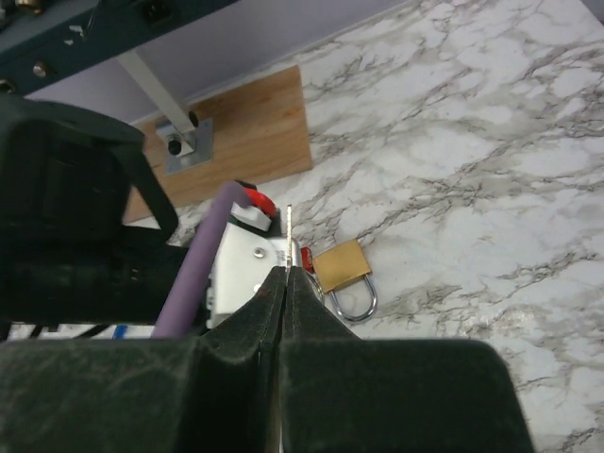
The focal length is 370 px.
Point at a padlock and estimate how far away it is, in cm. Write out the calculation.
Position in the image: (343, 264)
Endpoints: (332, 249), (365, 318)
Span in the image = sqrt((365 - 332)^2 + (318 - 249)^2) = 76 px
Real span: about 9.7 cm
Depth = focal length * real span / span in the image = 370 * 9.7 / 76 = 47.2 cm
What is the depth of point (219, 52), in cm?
68.0
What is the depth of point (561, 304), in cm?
38.7
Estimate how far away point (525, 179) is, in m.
0.452
